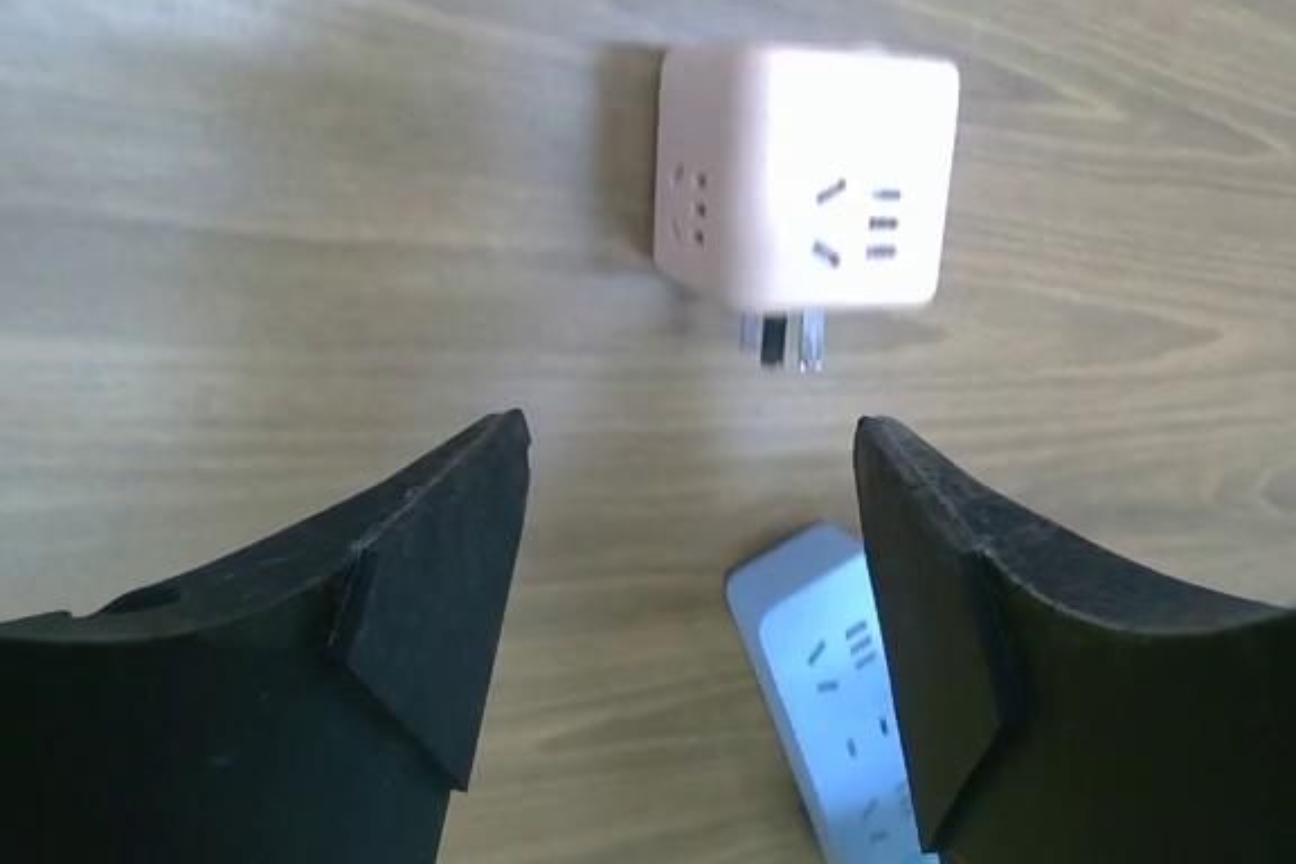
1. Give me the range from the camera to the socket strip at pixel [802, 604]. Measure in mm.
254 mm
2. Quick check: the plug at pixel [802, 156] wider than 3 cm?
Yes
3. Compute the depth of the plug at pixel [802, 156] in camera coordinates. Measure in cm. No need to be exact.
18 cm
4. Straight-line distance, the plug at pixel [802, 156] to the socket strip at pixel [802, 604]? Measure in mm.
135 mm
